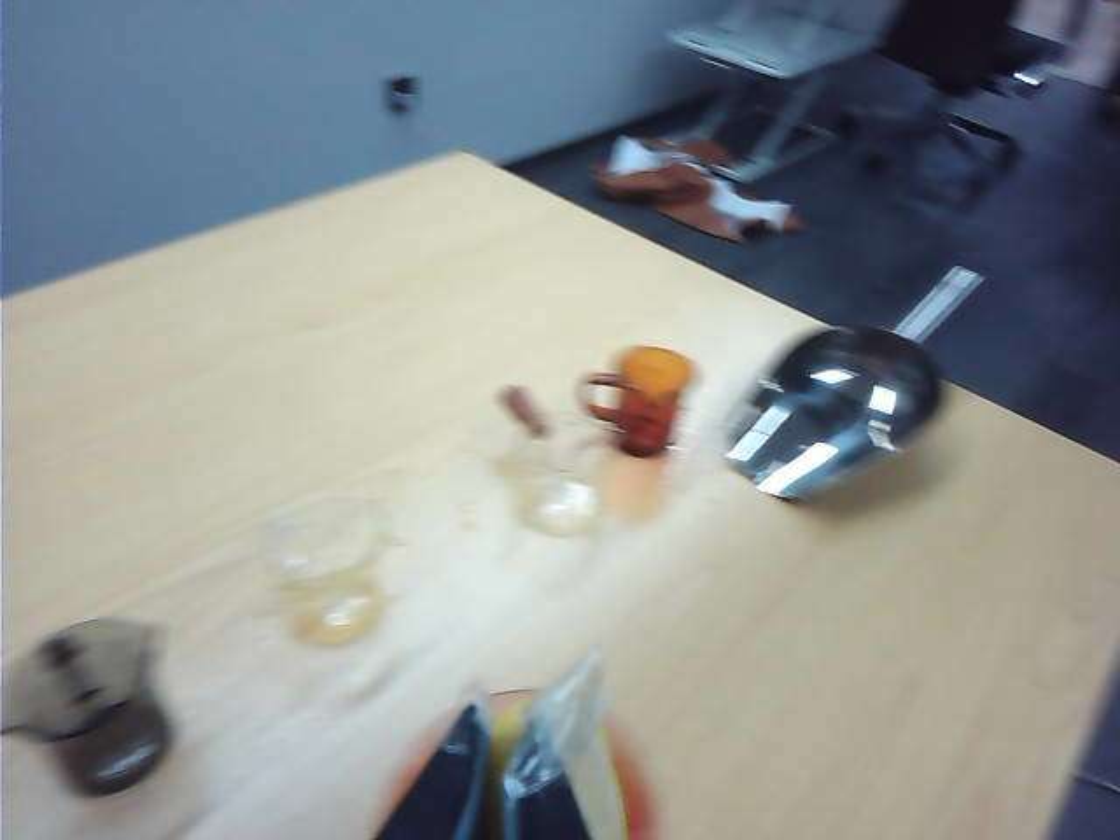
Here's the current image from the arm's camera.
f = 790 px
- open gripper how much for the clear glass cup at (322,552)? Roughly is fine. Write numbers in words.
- Six centimetres.
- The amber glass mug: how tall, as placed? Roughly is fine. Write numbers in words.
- Six centimetres.
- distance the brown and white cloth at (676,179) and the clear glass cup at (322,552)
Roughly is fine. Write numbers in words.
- Two hundred forty centimetres.
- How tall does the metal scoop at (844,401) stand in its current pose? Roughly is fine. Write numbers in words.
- Five centimetres.
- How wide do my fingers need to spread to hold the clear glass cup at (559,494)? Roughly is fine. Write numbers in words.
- Five centimetres.
